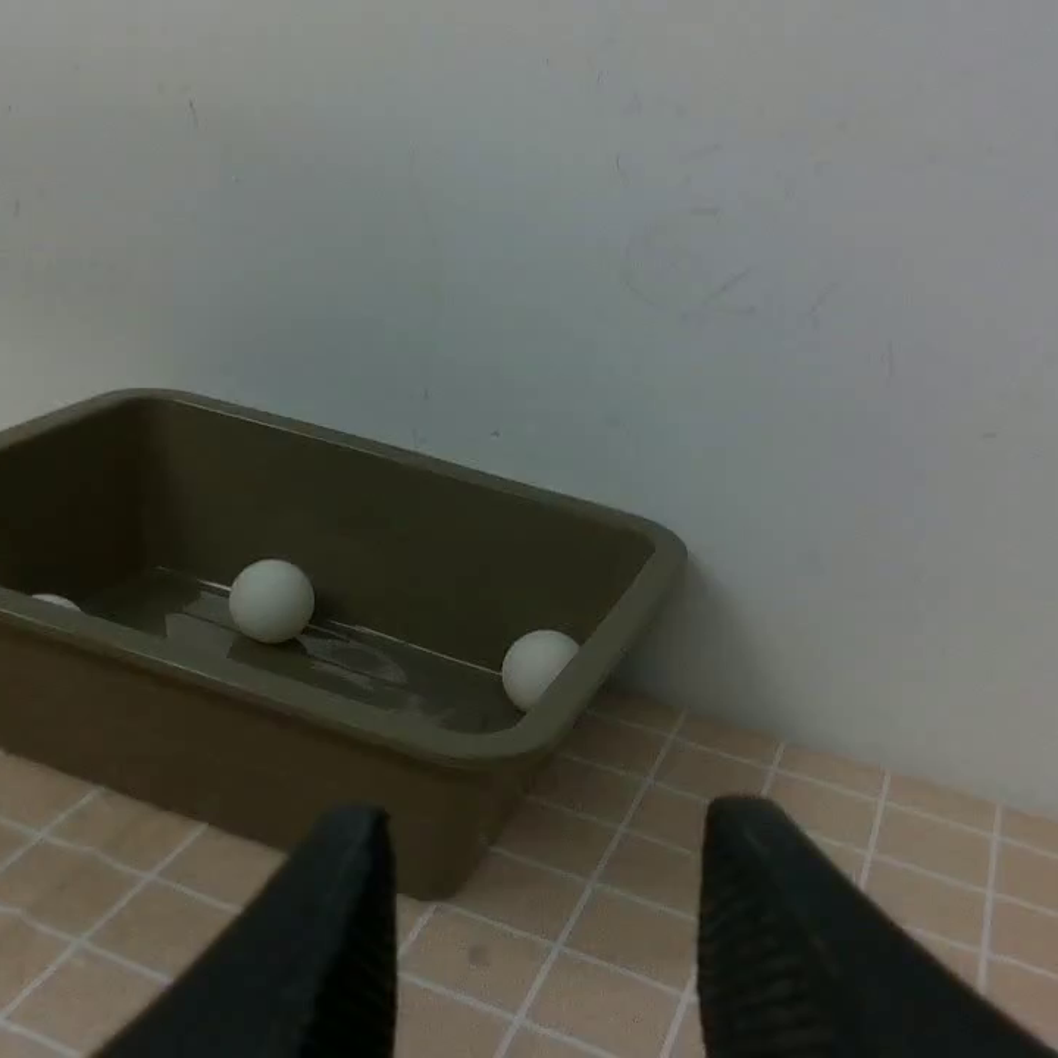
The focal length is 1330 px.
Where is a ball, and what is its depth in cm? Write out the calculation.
Position in the image: (274, 597)
Opposite edges: (241, 572), (300, 631)
Size in the image = sqrt((300 - 241)^2 + (631 - 572)^2) = 83 px
Actual size: about 4.0 cm
Depth = focal length * actual size / size in the image = 1330 * 4.0 / 83 = 64.1 cm
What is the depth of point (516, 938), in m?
0.482
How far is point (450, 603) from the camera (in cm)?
64.7
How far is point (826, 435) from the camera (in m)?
0.577
